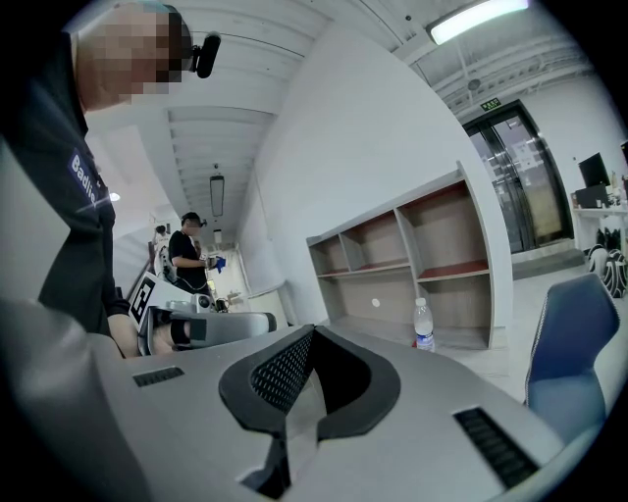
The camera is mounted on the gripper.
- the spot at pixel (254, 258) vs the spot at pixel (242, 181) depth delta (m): 0.4
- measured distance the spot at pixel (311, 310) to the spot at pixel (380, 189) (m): 1.1
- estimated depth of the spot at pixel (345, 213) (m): 0.8
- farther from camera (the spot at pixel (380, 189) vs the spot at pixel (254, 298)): spot at pixel (254, 298)
